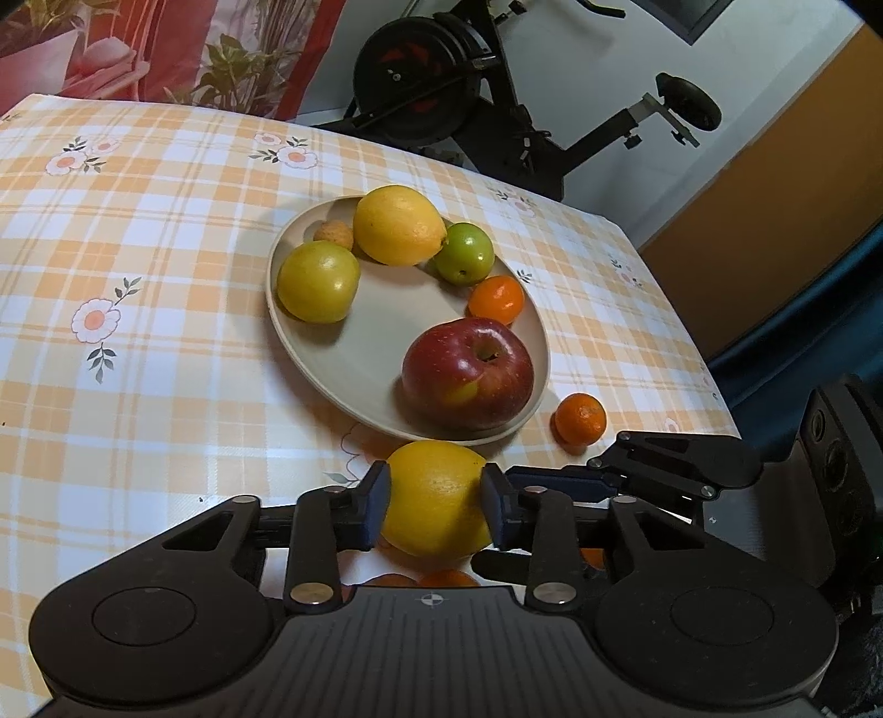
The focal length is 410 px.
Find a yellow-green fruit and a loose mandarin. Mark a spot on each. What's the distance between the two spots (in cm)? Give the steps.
Yellow-green fruit: pixel (318, 281), depth ≈ 20.3 cm
Loose mandarin: pixel (579, 418), depth ≈ 26.9 cm
Gap in the image plane ≈ 17.7 cm
Depth gap = 26.9 − 20.3 = 6.6 cm
Total distance = √(gap in the image plane² + depth gap²) = √(17.7² + 6.6²) = 18.9 cm
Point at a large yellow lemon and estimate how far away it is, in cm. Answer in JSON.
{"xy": [435, 497], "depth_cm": 15.0}
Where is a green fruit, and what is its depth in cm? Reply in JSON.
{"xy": [463, 252], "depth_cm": 28.1}
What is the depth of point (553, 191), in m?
1.143
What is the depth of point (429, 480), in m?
0.154
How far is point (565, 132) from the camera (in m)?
1.206
